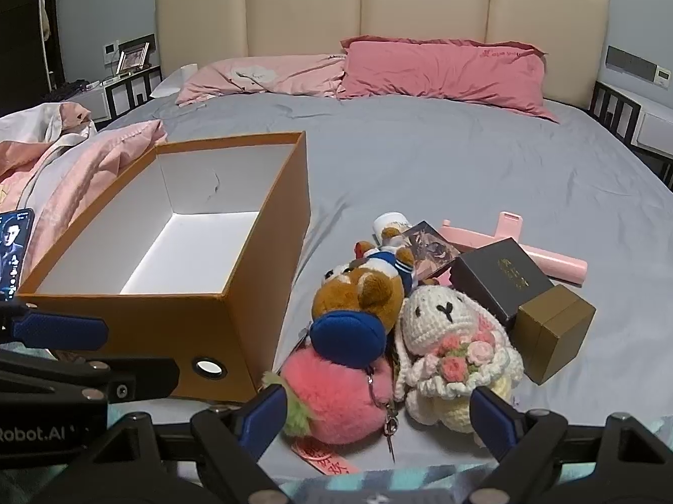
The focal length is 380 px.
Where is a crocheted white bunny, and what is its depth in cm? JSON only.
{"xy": [451, 345], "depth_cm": 26.1}
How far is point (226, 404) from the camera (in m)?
0.296
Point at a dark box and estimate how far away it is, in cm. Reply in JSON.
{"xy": [499, 275], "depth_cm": 33.7}
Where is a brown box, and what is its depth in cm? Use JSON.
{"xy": [552, 323], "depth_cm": 27.9}
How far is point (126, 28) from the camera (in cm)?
117.9
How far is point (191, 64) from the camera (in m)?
1.218
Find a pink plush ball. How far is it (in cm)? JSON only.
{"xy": [334, 390], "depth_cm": 25.0}
